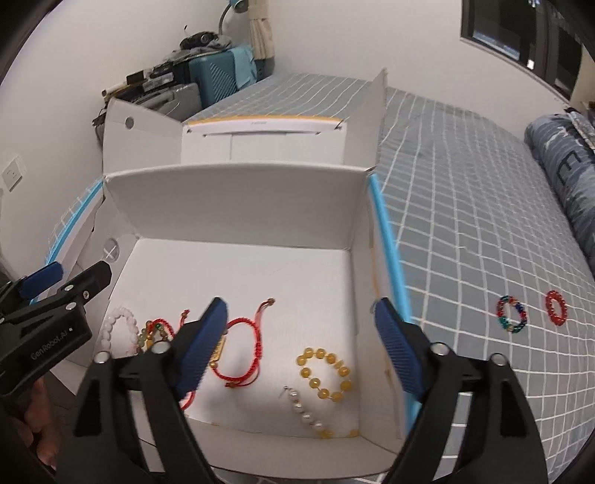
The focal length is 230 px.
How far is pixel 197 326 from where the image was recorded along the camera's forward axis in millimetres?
81

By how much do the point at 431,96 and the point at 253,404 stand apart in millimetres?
1252

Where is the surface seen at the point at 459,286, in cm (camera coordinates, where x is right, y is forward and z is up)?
(20.5, 24.8, -5.9)

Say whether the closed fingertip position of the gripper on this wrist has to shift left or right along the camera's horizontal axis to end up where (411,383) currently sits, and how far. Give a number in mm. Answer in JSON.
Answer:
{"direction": "right", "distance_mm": 37}

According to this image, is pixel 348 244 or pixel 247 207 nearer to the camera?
pixel 247 207

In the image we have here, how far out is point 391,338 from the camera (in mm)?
87

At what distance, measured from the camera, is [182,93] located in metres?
0.682

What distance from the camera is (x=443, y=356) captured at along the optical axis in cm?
6.2

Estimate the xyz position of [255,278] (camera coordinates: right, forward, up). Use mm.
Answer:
(-56, 259, -42)

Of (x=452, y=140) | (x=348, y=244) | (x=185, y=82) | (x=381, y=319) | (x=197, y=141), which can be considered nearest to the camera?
(x=381, y=319)

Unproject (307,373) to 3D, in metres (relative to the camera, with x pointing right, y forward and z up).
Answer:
(0.003, 0.191, -0.124)

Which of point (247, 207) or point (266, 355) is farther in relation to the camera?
point (247, 207)

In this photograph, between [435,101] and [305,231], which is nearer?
[305,231]

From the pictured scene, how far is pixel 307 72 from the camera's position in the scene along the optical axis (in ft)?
3.249

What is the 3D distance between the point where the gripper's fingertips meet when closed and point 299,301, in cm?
11.6

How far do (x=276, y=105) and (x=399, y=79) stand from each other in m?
0.630

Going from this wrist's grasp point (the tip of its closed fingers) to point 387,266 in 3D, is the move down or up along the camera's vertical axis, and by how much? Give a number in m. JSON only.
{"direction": "up", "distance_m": 0.021}

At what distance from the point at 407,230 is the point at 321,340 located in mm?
209

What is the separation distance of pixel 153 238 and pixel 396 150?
0.571m

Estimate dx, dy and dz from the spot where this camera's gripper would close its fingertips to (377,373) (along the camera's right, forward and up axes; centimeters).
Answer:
(5.3, 1.2, -6.0)

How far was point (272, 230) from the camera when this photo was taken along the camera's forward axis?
268 mm

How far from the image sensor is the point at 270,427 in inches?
6.07

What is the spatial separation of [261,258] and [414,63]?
1.124 m

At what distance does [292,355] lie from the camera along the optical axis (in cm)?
20.3

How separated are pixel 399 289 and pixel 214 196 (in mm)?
204

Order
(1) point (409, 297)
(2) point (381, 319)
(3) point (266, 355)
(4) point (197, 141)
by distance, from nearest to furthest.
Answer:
(2) point (381, 319)
(3) point (266, 355)
(1) point (409, 297)
(4) point (197, 141)

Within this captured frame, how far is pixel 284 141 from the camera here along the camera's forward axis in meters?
0.407
